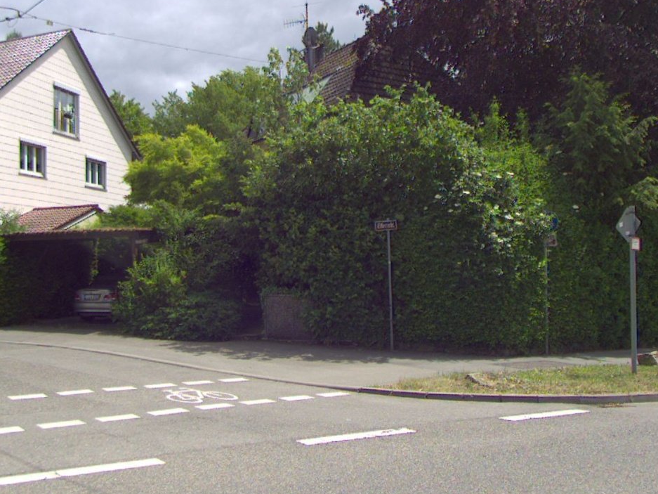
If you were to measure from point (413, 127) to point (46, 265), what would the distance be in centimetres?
1247

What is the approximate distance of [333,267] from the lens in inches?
627

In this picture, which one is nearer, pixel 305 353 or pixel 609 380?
pixel 609 380

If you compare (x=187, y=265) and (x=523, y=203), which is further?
(x=187, y=265)

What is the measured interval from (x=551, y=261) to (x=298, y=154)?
250 inches

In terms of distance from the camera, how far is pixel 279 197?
1680cm

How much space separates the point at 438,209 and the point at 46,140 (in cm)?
1909

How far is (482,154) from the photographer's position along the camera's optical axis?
53.0 feet

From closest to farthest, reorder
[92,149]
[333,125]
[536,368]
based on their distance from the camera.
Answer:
[536,368] < [333,125] < [92,149]

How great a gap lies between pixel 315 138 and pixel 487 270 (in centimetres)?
502

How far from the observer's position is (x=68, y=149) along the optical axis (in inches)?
1159

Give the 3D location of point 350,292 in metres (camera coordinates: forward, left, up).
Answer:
(15.90, -0.46, -1.00)

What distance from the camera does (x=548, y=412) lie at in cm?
866

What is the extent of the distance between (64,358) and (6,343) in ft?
8.53

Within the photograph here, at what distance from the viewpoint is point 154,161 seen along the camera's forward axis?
853 inches

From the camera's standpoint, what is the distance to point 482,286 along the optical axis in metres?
15.4

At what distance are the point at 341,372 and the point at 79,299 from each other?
10.9m

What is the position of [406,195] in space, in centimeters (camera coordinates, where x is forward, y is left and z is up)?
(1615, -173, 112)

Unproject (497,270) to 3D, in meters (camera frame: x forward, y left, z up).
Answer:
(15.38, -3.58, -0.50)

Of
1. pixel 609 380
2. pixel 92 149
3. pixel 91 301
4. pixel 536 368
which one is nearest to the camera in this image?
pixel 609 380

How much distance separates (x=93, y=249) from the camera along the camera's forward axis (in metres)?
23.7

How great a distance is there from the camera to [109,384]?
982 cm

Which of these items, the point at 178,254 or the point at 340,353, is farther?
the point at 178,254
